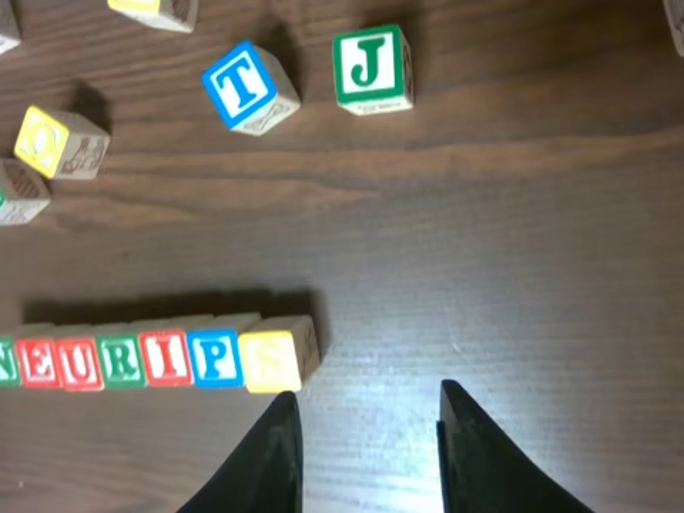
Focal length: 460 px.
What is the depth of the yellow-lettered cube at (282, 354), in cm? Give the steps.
Actual span ≈ 4.0 cm
Edges: (243, 361), (319, 349)
Apparent span = √((319 − 243)² + (361 − 349)²) = 77 px
Depth = focal length × actual span ÷ apparent span = 460 × 4.0 ÷ 77 = 23.9 cm
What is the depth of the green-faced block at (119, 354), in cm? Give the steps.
Actual span ≈ 3.0 cm
Edges: (115, 336), (126, 387)
Apparent span = √((126 − 115)² + (387 − 336)²) = 52 px
Depth = focal length × actual span ÷ apparent span = 460 × 3.0 ÷ 52 = 26.5 cm
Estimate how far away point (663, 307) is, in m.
0.206
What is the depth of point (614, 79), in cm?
19.8
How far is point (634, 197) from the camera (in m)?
0.203
